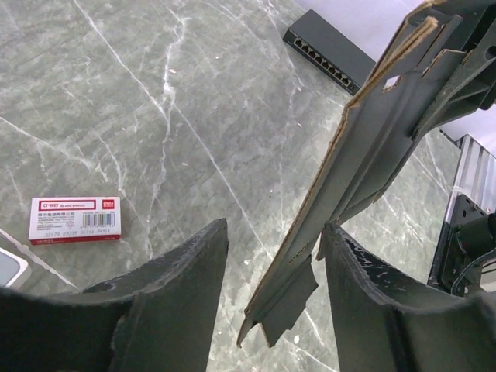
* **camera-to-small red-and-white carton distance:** 29.2cm
